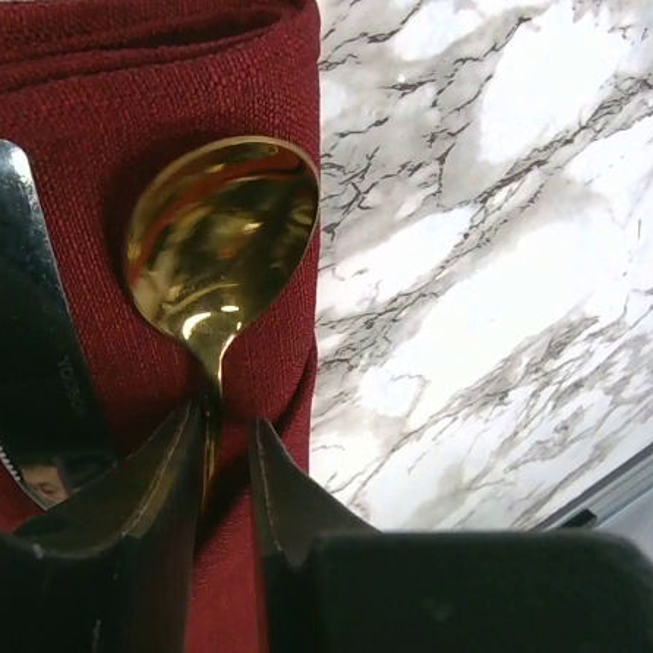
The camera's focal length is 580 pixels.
Input: What's the straight-line gap from fingertip to the gold spoon located at (x=220, y=227)? Answer in a sentence.
Output: The gap between the jaw tips and the gold spoon located at (x=220, y=227) is about 2.3 inches.
Input: How far should you strafe to line up with the silver knife located at (x=28, y=372)? Answer in a sentence.
Output: The TCP must translate sideways to align with the silver knife located at (x=28, y=372), by 1.4 inches to the left.
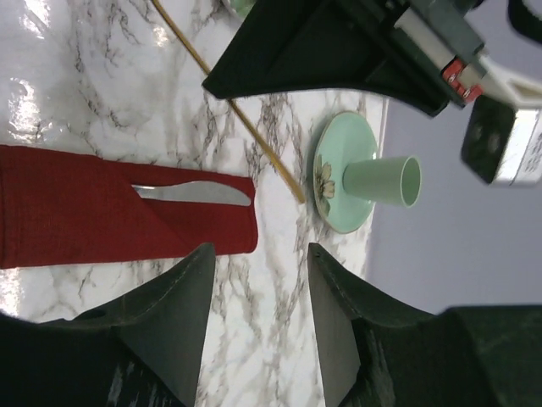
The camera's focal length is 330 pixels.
Input: What's the straight-line gap from fingertip to the silver knife located at (x=196, y=191)? Answer in a sentence.
Output: The gap between the jaw tips and the silver knife located at (x=196, y=191) is about 8.2 inches.
Input: How far should you strafe to line up with the flowered saucer located at (x=347, y=142)? Answer in a sentence.
Output: The TCP must translate sideways to align with the flowered saucer located at (x=347, y=142), by 5.2 inches to the right.
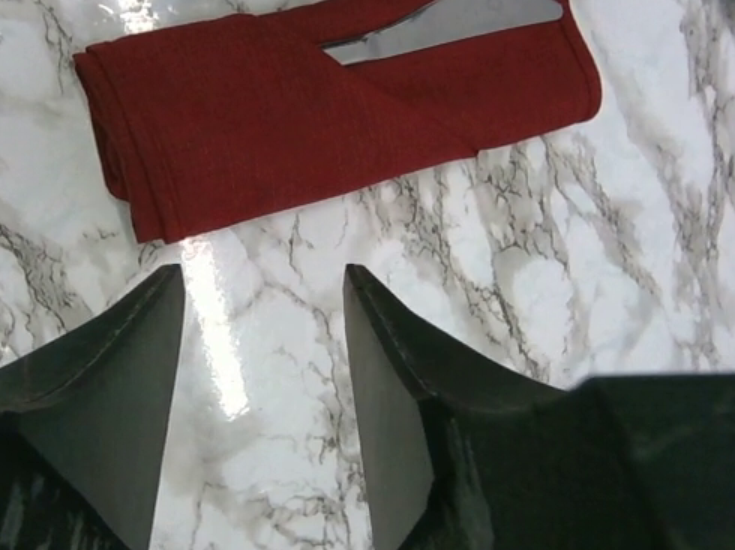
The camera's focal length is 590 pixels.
Input: What's the straight-line gap from fingertip to the silver knife located at (x=467, y=14)? Answer in a sentence.
Output: The gap between the jaw tips and the silver knife located at (x=467, y=14) is about 8.1 inches.
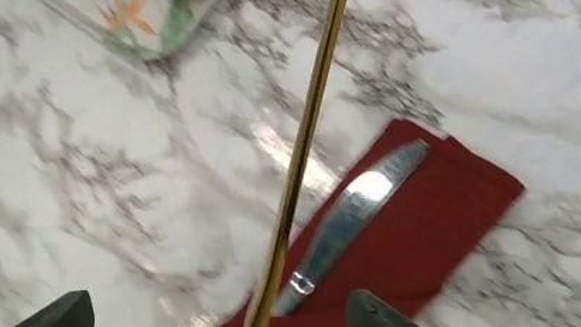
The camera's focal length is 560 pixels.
Input: What's the straight-line gap from fingertip to the silver knife located at (x=366, y=196)? Answer in a sentence.
Output: The gap between the jaw tips and the silver knife located at (x=366, y=196) is about 8.5 inches.
